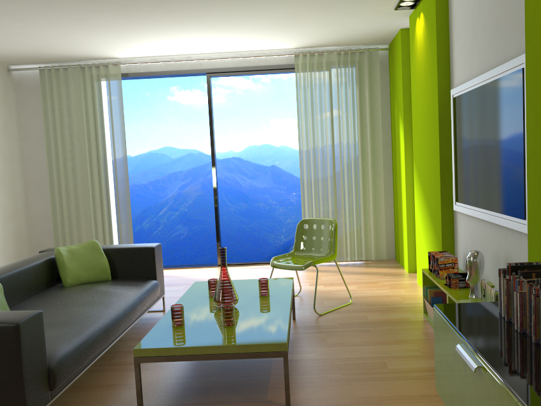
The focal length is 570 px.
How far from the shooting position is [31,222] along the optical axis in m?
7.34

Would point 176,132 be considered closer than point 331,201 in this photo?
No

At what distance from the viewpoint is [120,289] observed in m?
4.40

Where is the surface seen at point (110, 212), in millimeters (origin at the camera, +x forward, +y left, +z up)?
(7140, 1992, -117)

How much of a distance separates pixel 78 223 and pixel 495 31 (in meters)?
5.50

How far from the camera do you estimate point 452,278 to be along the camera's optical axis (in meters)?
3.77

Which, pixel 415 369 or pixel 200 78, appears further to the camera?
pixel 200 78

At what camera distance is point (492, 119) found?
3428mm

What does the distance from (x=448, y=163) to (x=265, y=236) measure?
9111 mm

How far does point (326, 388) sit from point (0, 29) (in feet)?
14.5

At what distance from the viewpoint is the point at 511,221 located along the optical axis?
10.4ft

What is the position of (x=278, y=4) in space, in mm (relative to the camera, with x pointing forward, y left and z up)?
(4919, -67, 1706)

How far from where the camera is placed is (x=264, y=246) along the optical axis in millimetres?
13444

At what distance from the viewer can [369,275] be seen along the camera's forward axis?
6.19 meters

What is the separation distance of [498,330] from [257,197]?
11258 millimetres

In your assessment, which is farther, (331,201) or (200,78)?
(200,78)

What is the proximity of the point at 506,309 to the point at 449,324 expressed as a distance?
24 centimetres

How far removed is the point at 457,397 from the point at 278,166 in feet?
36.7

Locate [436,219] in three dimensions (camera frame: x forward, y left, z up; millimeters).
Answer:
(4731, -1395, -137)

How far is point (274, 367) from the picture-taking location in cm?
356

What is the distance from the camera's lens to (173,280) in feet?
21.5

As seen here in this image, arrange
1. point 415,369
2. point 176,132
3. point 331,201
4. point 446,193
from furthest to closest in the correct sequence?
1. point 176,132
2. point 331,201
3. point 446,193
4. point 415,369

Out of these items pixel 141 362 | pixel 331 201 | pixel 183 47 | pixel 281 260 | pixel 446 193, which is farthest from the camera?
pixel 331 201
